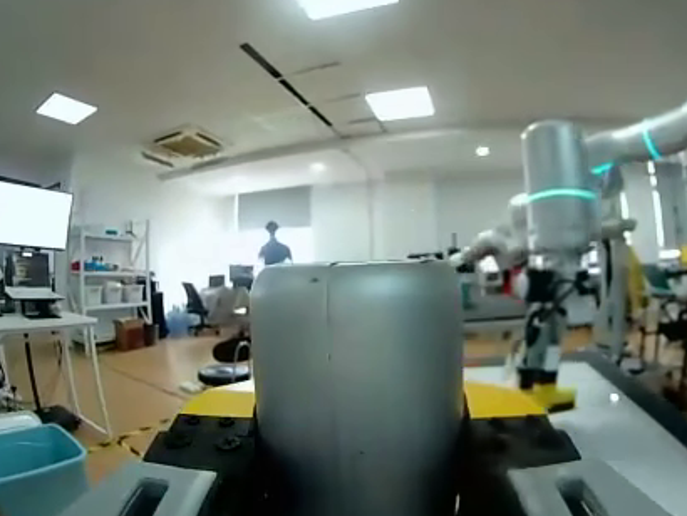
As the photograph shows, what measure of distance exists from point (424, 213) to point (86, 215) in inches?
184.37

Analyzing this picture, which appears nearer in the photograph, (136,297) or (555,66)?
(555,66)

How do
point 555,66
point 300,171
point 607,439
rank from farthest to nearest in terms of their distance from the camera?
point 300,171 → point 555,66 → point 607,439

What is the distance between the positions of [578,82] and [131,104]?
436.7 cm

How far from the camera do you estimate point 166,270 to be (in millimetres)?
4927

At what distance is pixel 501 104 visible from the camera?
10.499ft

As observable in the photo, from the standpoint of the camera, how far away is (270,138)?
413.1cm

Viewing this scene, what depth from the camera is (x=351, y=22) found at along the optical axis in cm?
204.9

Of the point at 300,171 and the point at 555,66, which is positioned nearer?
the point at 555,66

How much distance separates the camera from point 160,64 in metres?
2.277

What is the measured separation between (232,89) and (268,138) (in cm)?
127.3

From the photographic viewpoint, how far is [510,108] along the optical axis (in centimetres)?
325.0

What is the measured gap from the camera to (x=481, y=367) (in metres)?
0.744

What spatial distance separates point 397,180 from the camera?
4.907 meters

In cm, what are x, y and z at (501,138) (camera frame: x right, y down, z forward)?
(193.6, -145.7, 387.3)

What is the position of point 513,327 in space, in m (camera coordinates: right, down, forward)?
(0.784, 0.337, 1.502)

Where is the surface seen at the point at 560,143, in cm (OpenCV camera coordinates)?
(29.4, -15.3, 39.9)

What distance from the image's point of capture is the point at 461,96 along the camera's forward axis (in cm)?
310.4

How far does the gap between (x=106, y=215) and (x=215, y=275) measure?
207.1 centimetres

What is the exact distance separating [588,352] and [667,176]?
189.46 inches

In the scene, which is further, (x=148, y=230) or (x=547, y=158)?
(x=148, y=230)

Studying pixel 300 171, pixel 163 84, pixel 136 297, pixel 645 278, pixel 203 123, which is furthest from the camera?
pixel 300 171

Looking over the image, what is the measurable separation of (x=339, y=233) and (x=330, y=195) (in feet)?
1.938
